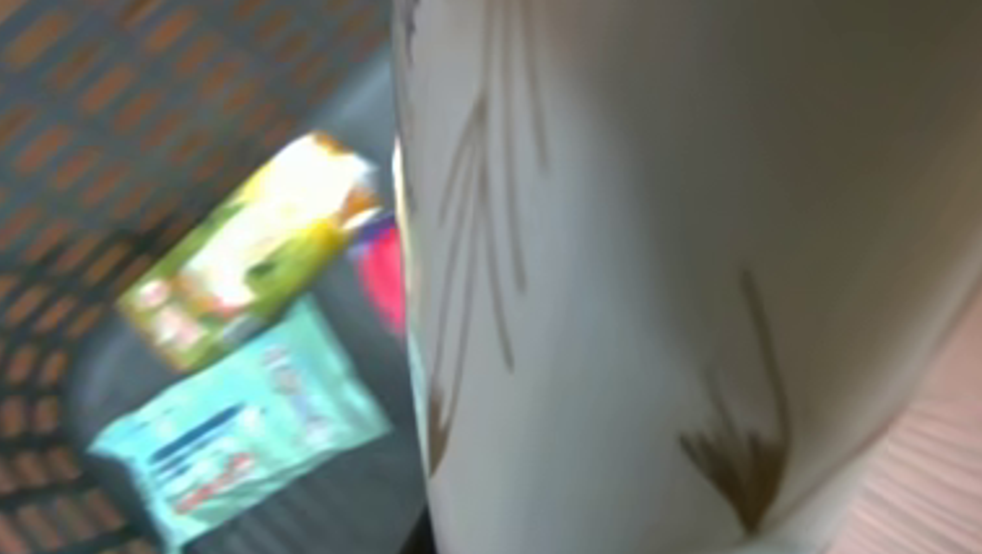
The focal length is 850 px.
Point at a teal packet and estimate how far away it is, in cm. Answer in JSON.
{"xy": [271, 409], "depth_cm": 43.6}
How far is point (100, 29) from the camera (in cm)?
33.5
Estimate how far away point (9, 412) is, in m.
0.412
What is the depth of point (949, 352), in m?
0.484
